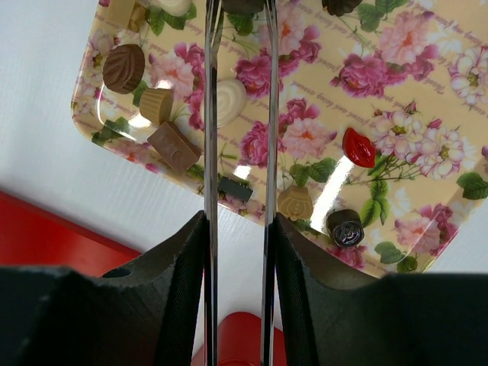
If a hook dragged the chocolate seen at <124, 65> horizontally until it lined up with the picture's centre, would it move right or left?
right
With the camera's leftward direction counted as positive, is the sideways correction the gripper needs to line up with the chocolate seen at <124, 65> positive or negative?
positive
